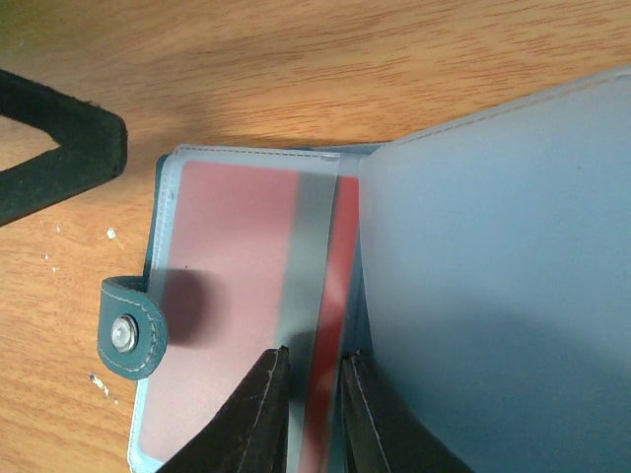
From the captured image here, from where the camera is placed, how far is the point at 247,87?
0.400 ft

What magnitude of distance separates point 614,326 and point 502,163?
3.7 cm

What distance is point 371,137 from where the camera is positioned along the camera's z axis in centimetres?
10.2

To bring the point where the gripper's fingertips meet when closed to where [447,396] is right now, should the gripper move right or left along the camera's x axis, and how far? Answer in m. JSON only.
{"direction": "right", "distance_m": 0.027}

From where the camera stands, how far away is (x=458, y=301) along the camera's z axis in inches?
3.12

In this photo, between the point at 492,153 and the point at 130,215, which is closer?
the point at 492,153

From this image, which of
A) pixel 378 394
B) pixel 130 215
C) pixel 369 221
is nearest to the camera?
pixel 378 394

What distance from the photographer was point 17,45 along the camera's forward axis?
0.608 ft

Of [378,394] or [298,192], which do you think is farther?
[298,192]

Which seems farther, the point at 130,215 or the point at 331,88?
the point at 130,215

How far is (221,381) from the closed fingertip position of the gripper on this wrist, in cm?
2.6

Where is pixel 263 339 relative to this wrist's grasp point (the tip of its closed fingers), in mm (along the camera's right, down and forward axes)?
(-13, -7, 2)

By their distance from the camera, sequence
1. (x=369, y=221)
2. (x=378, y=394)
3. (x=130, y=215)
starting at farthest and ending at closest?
(x=130, y=215), (x=369, y=221), (x=378, y=394)

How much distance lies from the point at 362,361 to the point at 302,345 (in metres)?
0.017

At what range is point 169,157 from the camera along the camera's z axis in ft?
0.375

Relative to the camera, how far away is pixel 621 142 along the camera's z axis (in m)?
0.076

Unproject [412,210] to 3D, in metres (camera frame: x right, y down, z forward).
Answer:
(0.022, -0.005, 0.084)

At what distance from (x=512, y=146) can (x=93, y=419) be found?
0.162 meters

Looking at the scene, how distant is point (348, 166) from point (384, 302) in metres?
0.033

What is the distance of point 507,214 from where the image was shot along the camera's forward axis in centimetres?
7.8

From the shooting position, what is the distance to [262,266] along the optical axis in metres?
0.099

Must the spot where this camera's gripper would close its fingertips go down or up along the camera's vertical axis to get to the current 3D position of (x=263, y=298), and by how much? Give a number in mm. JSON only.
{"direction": "up", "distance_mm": 18}

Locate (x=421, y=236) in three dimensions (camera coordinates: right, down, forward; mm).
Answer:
(23, 0, 83)

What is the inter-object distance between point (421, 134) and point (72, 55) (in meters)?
0.157

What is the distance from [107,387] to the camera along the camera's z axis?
0.456 feet

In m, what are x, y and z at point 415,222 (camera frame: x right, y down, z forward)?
(0.022, -0.002, 0.084)

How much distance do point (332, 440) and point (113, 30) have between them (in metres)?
0.168
